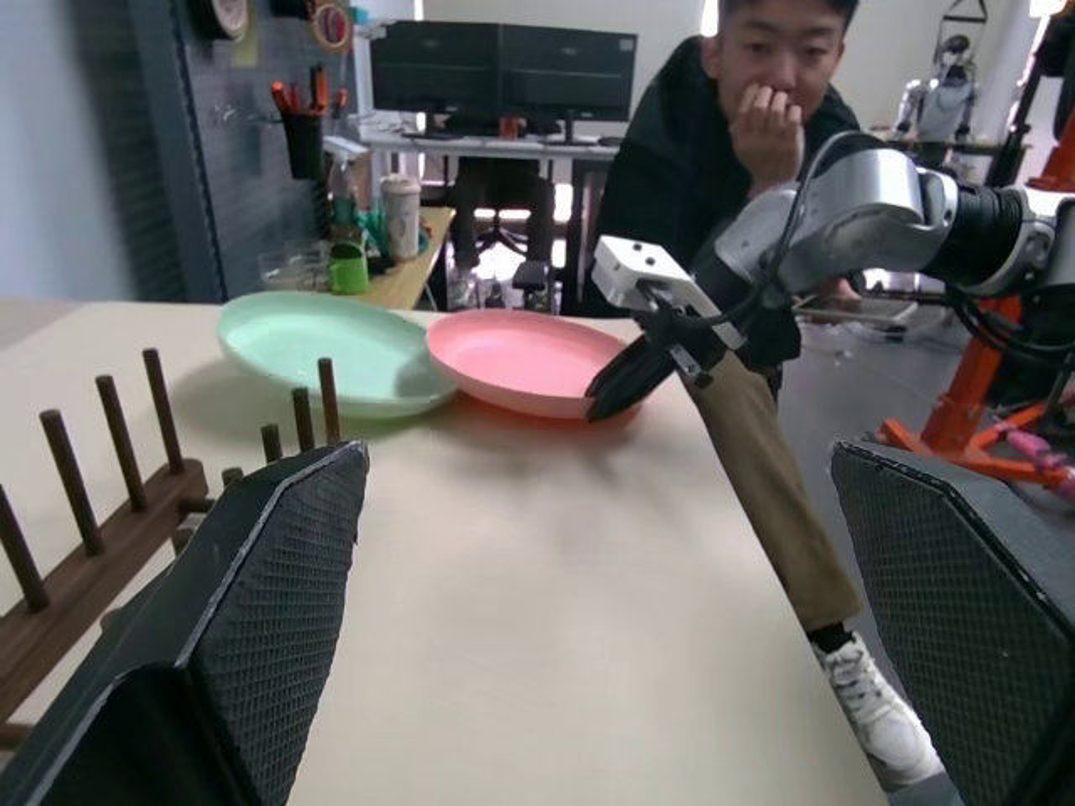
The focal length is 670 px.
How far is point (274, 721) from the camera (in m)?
0.07
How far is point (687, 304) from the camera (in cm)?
44.1
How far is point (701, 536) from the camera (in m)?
0.40
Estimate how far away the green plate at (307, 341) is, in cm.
56.0
